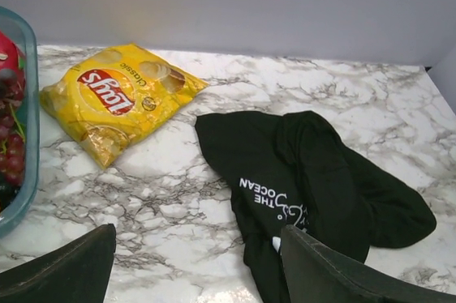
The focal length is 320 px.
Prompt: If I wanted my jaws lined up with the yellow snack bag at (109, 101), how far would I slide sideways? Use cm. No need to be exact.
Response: Left 15 centimetres.

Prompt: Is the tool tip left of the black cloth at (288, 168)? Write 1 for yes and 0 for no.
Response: 1

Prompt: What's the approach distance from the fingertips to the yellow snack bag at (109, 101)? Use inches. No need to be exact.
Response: 13 inches.

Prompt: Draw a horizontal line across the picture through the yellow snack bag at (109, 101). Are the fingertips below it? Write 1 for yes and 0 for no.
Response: 1.

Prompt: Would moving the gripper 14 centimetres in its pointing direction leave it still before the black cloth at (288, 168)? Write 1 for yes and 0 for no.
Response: 1

